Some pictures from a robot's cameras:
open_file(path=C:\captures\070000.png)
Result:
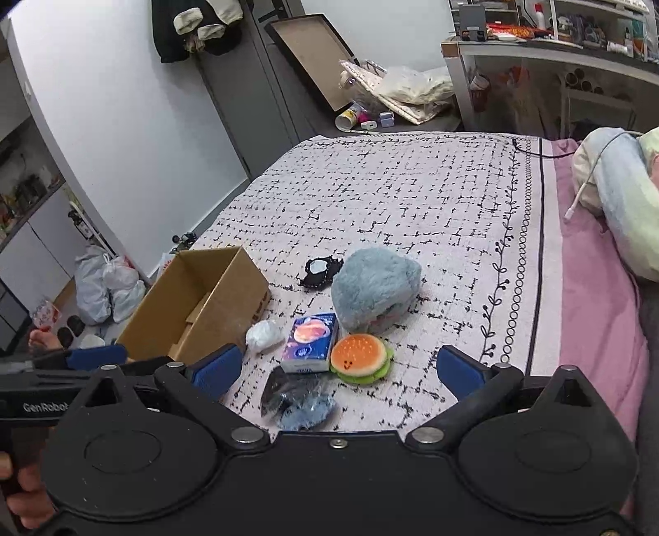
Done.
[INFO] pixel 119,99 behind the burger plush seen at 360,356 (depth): 705mm.
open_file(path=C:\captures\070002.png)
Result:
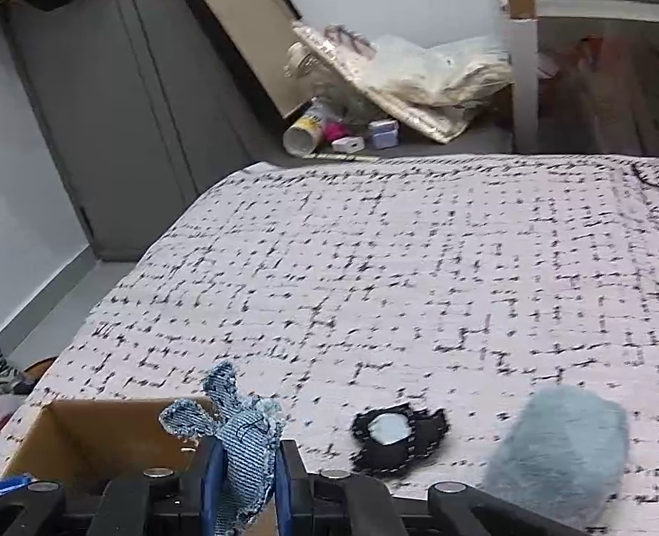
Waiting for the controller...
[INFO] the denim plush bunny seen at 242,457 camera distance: 129mm.
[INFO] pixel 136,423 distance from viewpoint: 306mm.
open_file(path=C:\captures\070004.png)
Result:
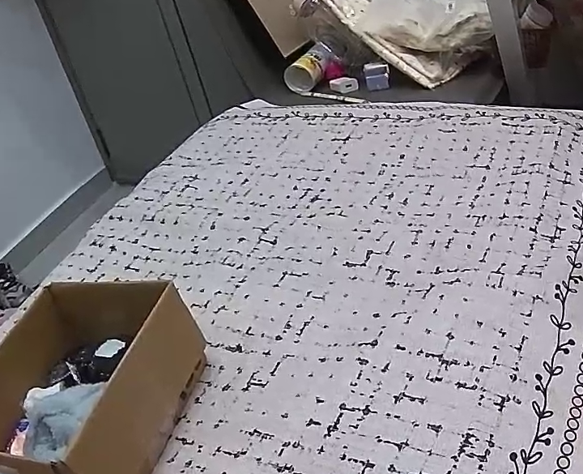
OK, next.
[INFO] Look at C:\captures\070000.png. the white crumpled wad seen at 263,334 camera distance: 352mm.
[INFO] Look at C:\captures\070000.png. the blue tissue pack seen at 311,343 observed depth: 307mm.
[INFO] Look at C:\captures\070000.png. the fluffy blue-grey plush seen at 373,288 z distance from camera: 284mm.
